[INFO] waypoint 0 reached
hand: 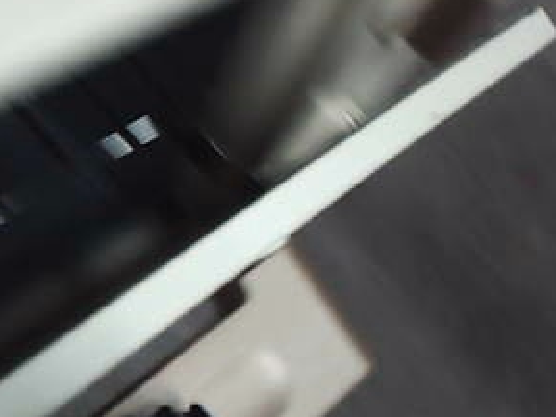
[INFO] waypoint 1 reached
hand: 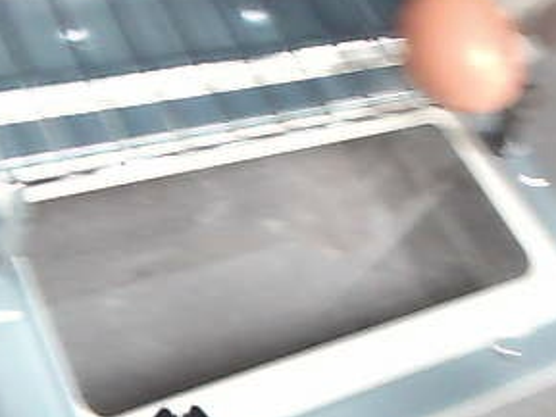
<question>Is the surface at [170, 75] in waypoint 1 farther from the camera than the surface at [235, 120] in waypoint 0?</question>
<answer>Yes.</answer>
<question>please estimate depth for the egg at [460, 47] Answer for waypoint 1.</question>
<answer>40.0 centimetres.</answer>
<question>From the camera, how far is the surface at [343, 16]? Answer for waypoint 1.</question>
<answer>48.8 centimetres.</answer>
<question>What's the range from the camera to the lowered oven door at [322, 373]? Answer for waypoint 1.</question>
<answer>33.3 centimetres.</answer>
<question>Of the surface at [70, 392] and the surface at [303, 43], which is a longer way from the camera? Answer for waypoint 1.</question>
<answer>The surface at [303, 43].</answer>
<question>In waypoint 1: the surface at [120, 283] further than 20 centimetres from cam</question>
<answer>Yes.</answer>
